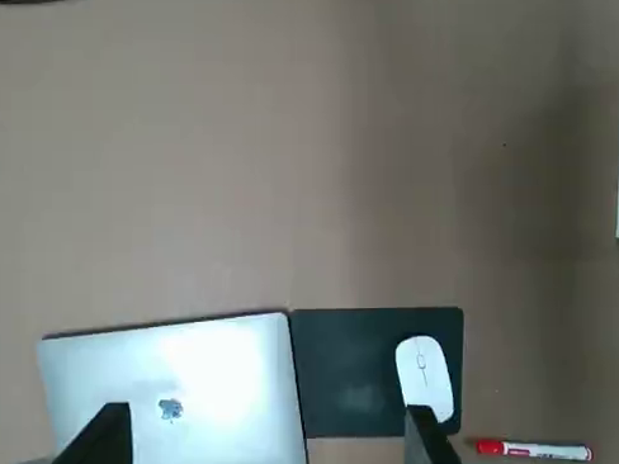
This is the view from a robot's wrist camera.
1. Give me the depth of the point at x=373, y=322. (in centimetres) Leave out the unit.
58.6
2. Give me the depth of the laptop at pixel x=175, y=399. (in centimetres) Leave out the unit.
58.4
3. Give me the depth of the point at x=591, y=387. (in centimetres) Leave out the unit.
59.9
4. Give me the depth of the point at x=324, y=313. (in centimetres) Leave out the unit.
58.5
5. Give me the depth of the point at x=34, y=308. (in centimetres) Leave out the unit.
57.9
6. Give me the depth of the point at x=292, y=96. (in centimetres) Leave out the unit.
56.5
